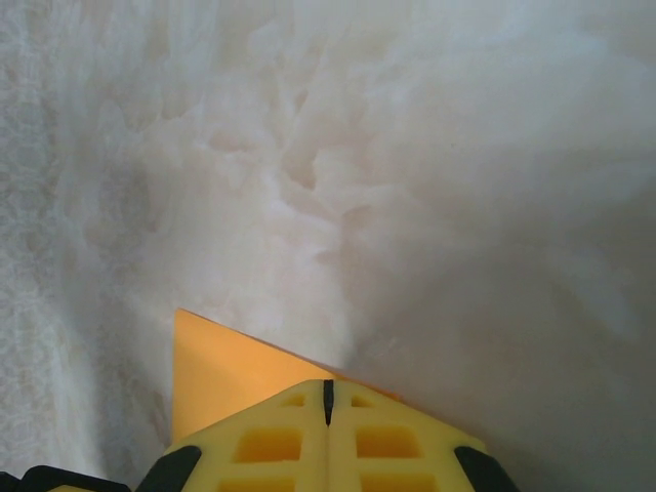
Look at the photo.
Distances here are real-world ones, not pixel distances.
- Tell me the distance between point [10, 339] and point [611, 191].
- Somewhere around 44.0 centimeters.
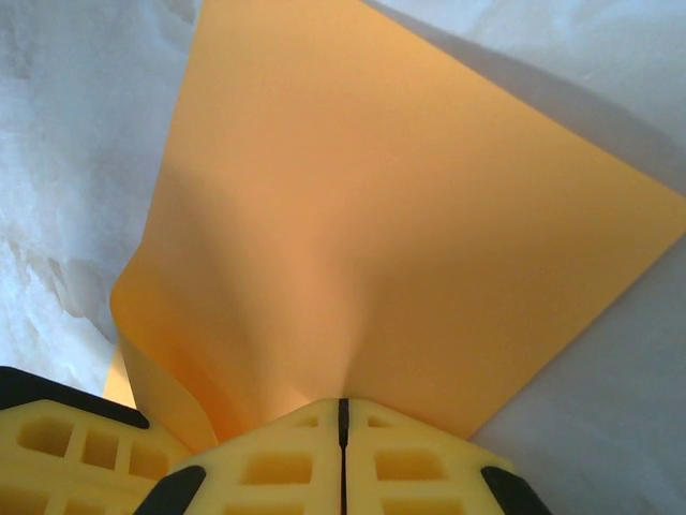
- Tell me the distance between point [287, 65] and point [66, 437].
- Somewhere around 9.7 centimeters.
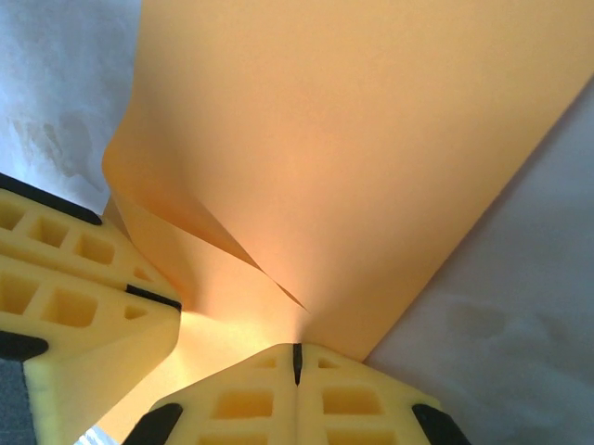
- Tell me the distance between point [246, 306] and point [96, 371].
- Somewhere around 3.9 centimeters.
